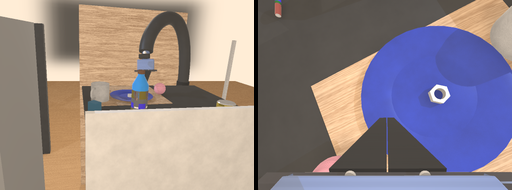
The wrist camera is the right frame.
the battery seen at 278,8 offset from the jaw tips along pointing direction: 0.181 m.
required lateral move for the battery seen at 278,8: Left.
